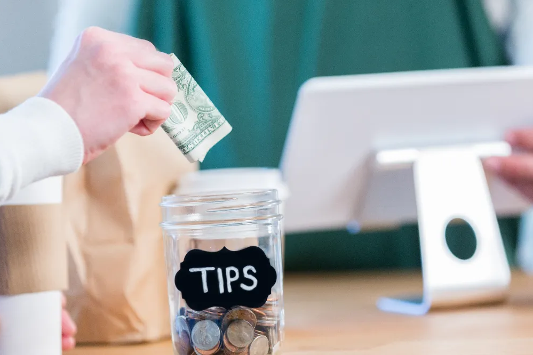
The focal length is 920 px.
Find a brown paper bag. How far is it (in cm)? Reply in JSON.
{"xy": [121, 240], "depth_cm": 75.4}
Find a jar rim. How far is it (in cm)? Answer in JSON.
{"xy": [221, 208], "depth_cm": 63.9}
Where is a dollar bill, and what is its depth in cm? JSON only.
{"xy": [192, 117], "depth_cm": 65.6}
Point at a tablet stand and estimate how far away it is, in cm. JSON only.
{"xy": [435, 210], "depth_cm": 85.4}
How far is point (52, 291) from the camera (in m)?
0.647
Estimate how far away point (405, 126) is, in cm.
85.1
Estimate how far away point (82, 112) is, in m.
0.586
